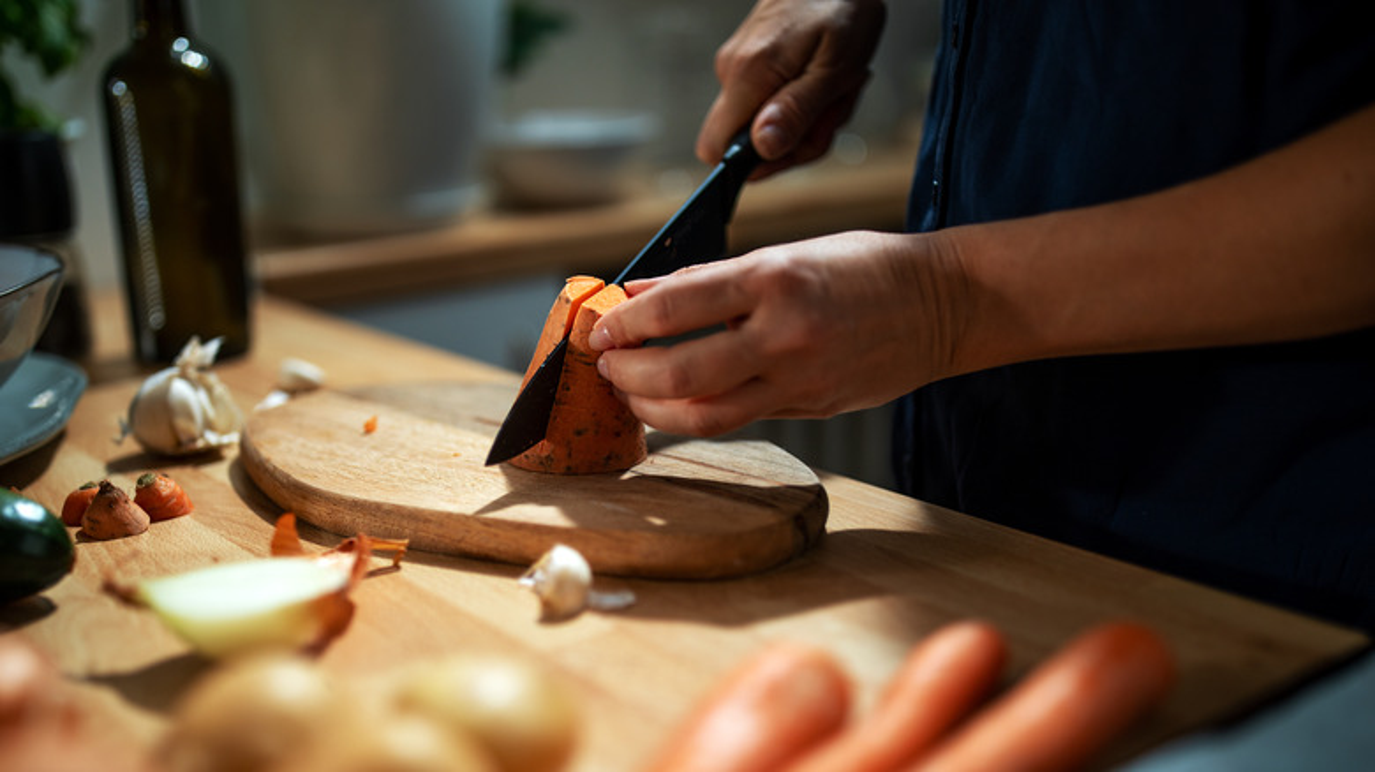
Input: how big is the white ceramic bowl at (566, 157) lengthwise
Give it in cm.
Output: close to 15.8 cm
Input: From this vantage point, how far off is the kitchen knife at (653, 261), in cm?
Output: Its depth is about 85.6 cm.
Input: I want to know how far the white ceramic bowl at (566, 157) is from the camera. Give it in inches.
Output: Its depth is about 60.6 in.
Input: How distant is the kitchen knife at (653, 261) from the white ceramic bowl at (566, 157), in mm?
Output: I'd say 705 mm.
